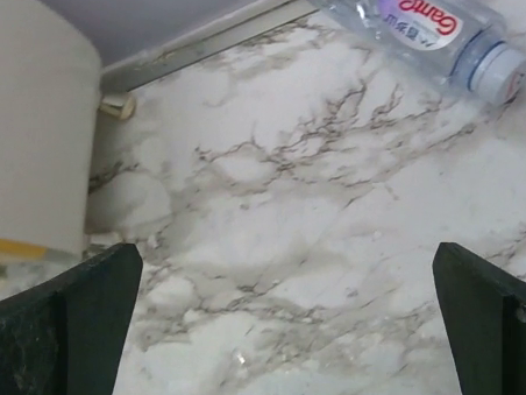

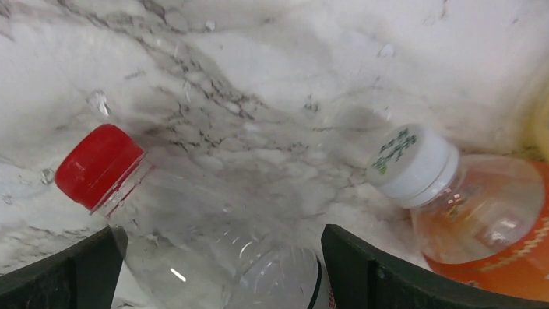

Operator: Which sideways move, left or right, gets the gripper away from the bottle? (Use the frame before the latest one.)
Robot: left
